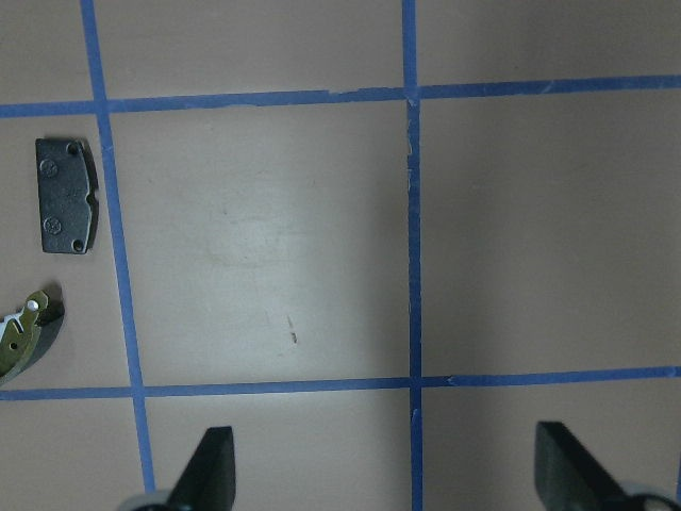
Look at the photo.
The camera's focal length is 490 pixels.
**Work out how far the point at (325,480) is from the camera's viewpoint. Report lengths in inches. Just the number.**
17.6

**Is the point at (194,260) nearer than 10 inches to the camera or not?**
Nope.

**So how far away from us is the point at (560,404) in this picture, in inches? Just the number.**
17.0

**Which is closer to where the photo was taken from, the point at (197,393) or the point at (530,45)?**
point at (530,45)

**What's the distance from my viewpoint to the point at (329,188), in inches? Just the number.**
15.4

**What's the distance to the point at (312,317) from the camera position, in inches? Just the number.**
16.3

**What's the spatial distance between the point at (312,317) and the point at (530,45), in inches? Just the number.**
10.7

